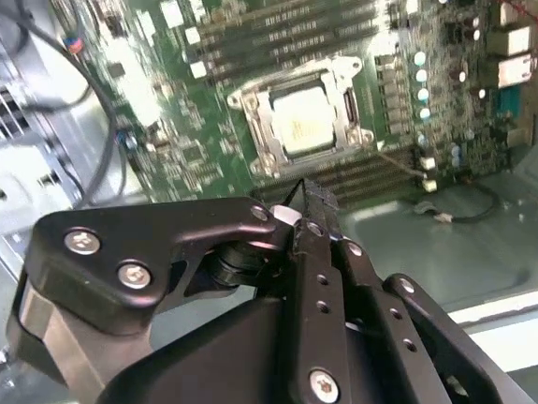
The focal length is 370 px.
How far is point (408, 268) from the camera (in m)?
0.257
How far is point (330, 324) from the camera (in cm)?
8.1
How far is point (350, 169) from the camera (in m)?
0.314
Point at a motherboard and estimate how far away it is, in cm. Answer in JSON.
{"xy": [373, 98], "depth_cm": 28.8}
